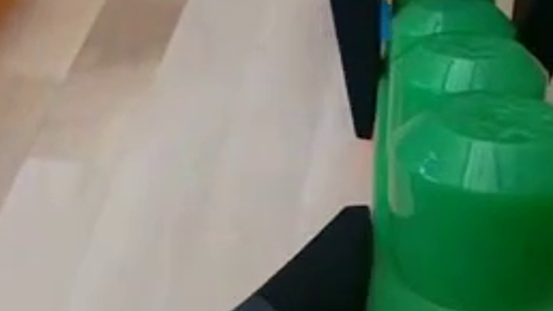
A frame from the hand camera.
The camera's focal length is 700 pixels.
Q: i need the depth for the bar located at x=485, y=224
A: 76 millimeters.
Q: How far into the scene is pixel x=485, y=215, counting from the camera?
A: 75 millimeters.
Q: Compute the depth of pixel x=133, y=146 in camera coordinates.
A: 367 millimeters.
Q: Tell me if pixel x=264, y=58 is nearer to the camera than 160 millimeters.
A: No.
